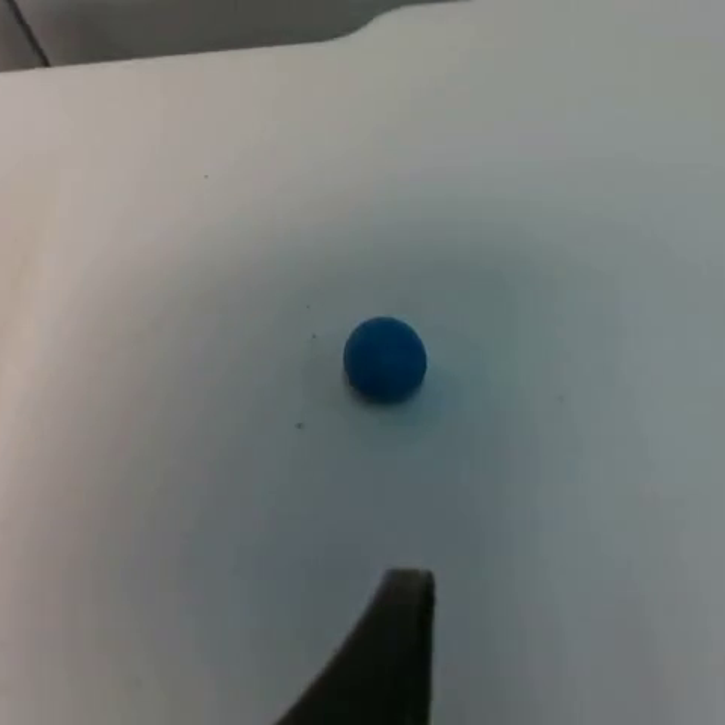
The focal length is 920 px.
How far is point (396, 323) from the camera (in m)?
0.466
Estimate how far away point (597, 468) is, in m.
0.456
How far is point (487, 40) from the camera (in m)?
0.624
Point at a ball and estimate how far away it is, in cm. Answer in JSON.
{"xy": [387, 358], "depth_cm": 45.3}
